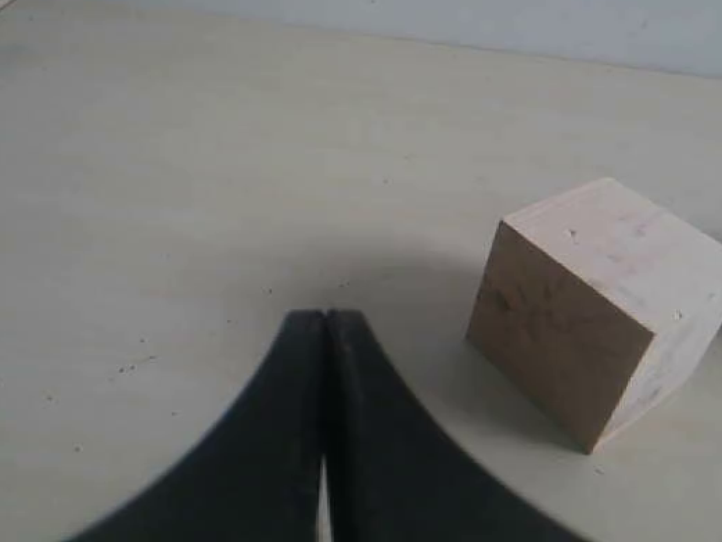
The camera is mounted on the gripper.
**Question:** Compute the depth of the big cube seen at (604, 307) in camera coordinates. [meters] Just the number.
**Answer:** 0.263

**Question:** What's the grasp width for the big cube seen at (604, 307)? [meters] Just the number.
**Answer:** 0.111

